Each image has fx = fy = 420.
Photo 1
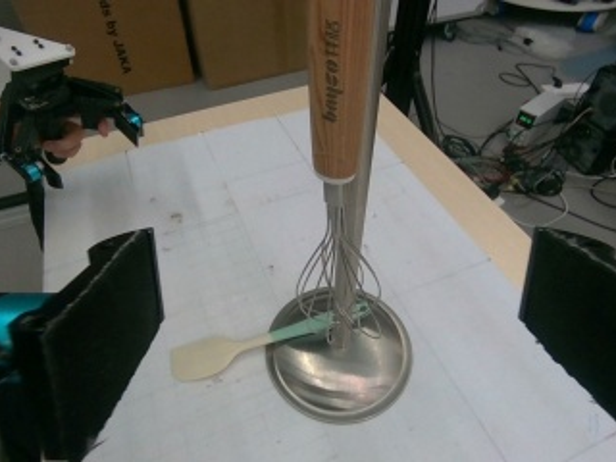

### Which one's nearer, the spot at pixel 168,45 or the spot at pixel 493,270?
The spot at pixel 493,270

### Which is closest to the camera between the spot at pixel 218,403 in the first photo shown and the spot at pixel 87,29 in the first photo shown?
The spot at pixel 218,403 in the first photo shown

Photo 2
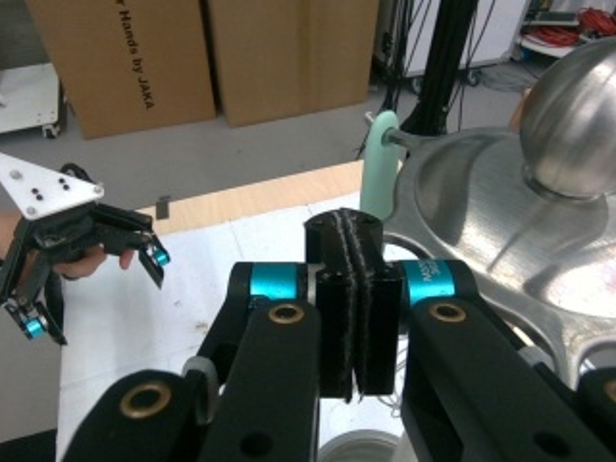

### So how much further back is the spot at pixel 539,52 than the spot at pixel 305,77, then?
60.3 centimetres

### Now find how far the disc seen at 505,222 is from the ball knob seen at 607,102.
3.3 centimetres

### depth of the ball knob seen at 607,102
8.8 centimetres

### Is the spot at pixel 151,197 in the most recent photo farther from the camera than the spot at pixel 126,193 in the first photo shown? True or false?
True

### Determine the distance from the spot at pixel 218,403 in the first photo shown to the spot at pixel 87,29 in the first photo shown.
185.9 centimetres

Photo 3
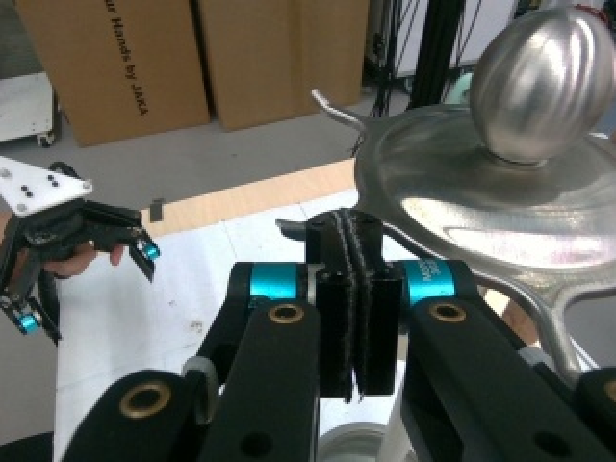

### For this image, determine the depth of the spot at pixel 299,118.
210.1 centimetres

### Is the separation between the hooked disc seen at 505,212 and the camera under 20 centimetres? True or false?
True

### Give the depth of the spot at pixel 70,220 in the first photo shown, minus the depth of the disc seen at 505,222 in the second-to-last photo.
44.6 centimetres

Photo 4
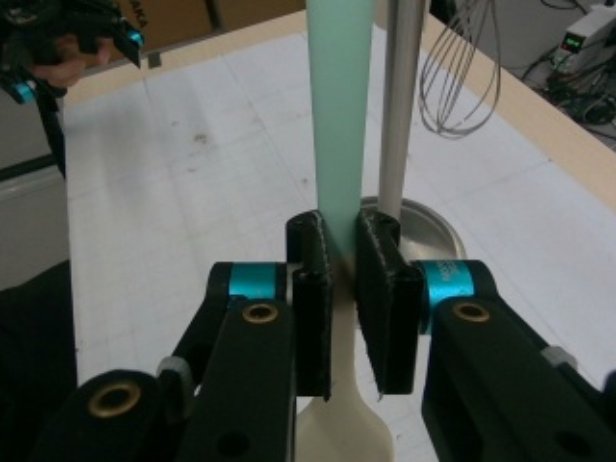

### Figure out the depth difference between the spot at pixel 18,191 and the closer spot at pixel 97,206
94.0 centimetres

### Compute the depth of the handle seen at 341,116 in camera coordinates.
8.2 centimetres

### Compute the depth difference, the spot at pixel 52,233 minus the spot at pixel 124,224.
84.8 centimetres

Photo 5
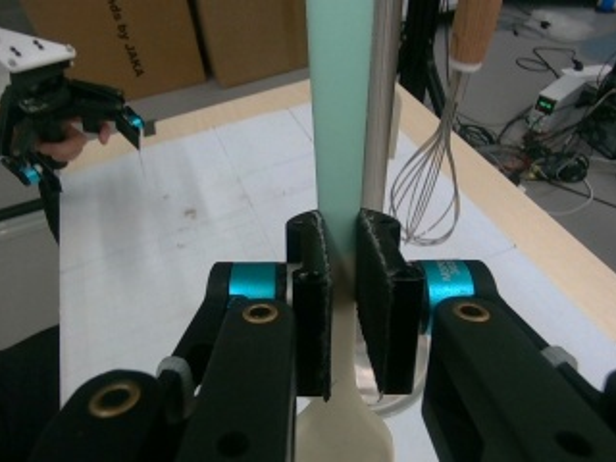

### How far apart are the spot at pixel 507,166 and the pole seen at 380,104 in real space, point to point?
144.6 centimetres

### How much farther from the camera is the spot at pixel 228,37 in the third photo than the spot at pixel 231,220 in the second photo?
103.5 centimetres

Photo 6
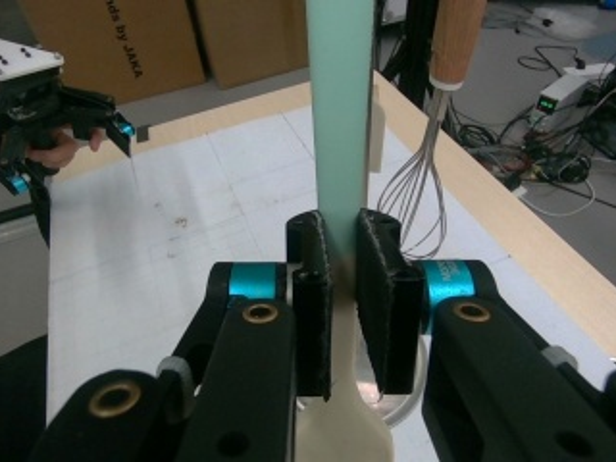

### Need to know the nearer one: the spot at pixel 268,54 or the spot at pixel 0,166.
The spot at pixel 0,166

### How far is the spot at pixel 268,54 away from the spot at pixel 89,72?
80.4 centimetres

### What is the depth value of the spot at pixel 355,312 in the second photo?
8.3 centimetres

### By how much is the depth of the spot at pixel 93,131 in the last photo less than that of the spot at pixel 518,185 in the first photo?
105.6 centimetres

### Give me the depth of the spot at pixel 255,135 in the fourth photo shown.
51.3 centimetres

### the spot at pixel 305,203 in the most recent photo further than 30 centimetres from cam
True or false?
True

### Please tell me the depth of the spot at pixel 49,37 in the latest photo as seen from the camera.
165.7 centimetres

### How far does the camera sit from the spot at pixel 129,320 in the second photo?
53.2 centimetres

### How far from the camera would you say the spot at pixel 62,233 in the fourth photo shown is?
129.0 centimetres

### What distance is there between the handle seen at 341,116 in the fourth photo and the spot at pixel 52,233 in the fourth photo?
145.8 centimetres

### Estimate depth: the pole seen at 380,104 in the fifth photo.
21.1 centimetres

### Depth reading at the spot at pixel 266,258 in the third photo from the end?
40.2 centimetres

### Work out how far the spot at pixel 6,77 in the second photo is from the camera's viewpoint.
215.1 centimetres

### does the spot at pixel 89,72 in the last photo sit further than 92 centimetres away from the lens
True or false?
True

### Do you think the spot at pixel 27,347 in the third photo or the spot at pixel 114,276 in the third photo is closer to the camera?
The spot at pixel 114,276 in the third photo

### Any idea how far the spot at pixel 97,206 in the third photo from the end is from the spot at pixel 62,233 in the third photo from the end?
98.5 centimetres

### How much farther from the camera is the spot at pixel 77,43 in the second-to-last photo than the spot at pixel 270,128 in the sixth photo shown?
105.2 centimetres

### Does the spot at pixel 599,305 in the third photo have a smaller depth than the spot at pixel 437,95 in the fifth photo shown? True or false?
True

